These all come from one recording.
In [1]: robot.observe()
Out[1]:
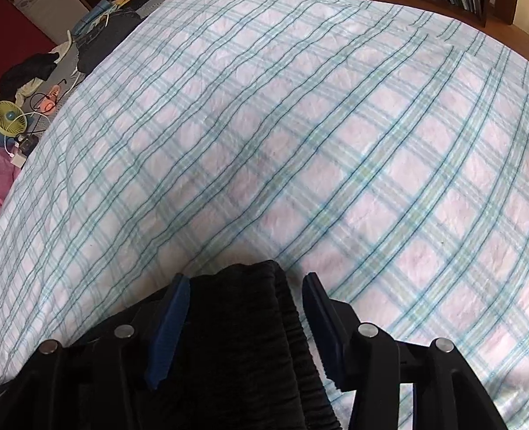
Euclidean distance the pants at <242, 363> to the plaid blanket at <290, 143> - 12.2 centimetres
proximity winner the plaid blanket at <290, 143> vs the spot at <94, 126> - The plaid blanket at <290, 143>
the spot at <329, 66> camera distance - 16.8 centimetres
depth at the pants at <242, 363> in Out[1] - 10.0 centimetres
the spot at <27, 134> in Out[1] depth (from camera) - 68.5 centimetres
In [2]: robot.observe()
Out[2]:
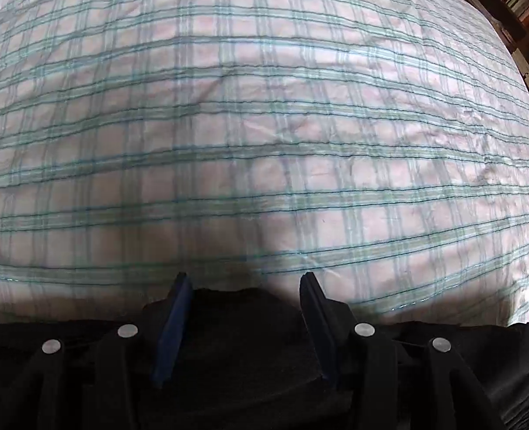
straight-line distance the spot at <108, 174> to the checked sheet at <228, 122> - 8.2 centimetres
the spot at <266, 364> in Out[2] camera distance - 12.2 centimetres
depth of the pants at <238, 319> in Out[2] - 13.4 centimetres
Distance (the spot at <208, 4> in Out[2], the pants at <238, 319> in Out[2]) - 24.0 centimetres
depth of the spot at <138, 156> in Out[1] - 20.2 centimetres
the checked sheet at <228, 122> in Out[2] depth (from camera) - 16.4 centimetres
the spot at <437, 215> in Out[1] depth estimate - 12.0 centimetres
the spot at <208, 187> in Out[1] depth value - 17.4 centimetres
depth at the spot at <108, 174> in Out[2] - 14.3 centimetres
